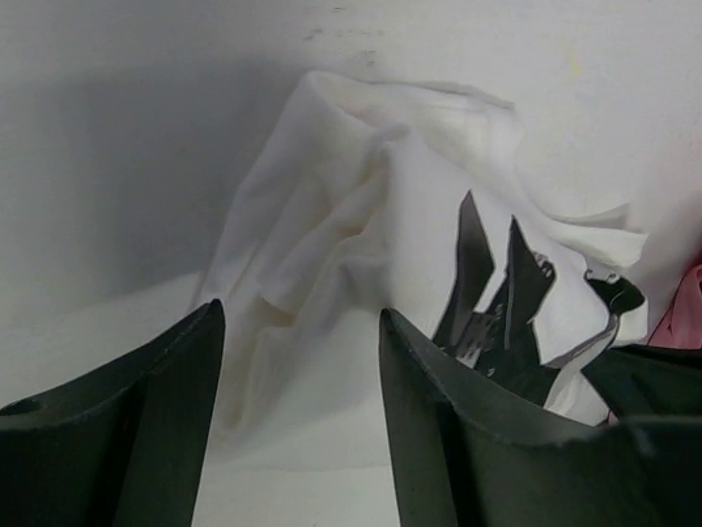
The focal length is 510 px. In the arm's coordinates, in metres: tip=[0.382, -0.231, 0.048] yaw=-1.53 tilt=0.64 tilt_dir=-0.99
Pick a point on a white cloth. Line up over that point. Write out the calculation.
White cloth: pixel (339, 234)
Going straight down, the gripper lands at: (265, 279)
Gap right in the picture ≈ 0.022 m
Gap up in the picture ≈ 0.014 m
Picture right, in the arm's axes = (cos(yaw), sin(yaw)) = (cos(-1.53), sin(-1.53)) = (0.041, -0.999)
Picture up, in the arm's axes = (-sin(yaw), cos(yaw)) = (0.999, 0.041)
Move = gap right × picture right + gap up × picture up = 0.022 × (0.041, -0.999) + 0.014 × (0.999, 0.041) = (0.015, -0.021) m
New position = tip + move = (0.382, -0.231) + (0.015, -0.021) = (0.397, -0.252) m
Length of the move = √(0.015² + (-0.021)²) = 0.026 m
Already lined up (within 0.02 m)? 0.026 ≥ 0.02, so no
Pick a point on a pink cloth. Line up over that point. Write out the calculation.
Pink cloth: pixel (681, 328)
Going straight down, the gripper lands at: (265, 279)
Gap right in the picture ≈ 0.393 m
Gap up in the picture ≈ -0.193 m
Picture right, in the arm's axes = (cos(yaw), sin(yaw)) = (cos(-1.53), sin(-1.53)) = (0.041, -0.999)
Picture up, in the arm's axes = (-sin(yaw), cos(yaw)) = (0.999, 0.041)
Move = gap right × picture right + gap up × picture up = 0.393 × (0.041, -0.999) + (-0.193) × (0.999, 0.041) = (-0.177, -0.401) m
New position = tip + move = (0.382, -0.231) + (-0.177, -0.401) = (0.205, -0.632) m
Length of the move = √((-0.177)² + (-0.401)²) = 0.438 m
Already lined up (within 0.02 m)? 0.438 ≥ 0.02, so no
